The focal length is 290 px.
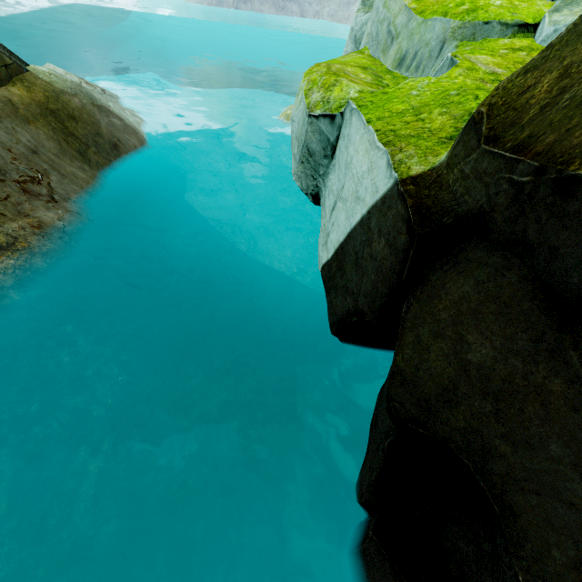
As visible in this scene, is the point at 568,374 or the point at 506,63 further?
the point at 506,63

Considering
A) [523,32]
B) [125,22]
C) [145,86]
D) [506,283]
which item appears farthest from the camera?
[125,22]

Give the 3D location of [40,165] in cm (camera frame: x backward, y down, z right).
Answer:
(-509, -219, -438)

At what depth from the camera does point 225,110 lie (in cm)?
1053

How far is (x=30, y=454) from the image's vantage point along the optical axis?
9.89 ft

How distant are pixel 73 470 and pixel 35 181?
4.66 meters

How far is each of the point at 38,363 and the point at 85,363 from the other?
0.54 meters

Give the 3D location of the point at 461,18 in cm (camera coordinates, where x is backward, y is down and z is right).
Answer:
(-365, -341, 214)

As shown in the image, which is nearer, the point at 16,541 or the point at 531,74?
the point at 531,74

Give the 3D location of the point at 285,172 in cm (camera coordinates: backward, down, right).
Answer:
(-832, -339, -14)

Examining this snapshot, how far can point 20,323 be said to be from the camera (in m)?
3.84

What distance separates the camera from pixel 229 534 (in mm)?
2887

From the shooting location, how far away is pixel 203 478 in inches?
125

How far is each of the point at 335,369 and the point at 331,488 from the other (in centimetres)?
147

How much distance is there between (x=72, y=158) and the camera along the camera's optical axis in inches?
221

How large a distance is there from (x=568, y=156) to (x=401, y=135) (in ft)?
4.41

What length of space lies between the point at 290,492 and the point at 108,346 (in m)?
2.92

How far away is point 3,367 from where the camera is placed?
350cm

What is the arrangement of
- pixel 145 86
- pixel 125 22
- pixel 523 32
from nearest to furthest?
pixel 523 32 < pixel 145 86 < pixel 125 22

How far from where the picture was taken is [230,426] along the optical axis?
3.57m

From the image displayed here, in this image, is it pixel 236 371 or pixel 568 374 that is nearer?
pixel 568 374

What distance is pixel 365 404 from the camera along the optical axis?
3953mm

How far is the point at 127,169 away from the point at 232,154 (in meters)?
3.18
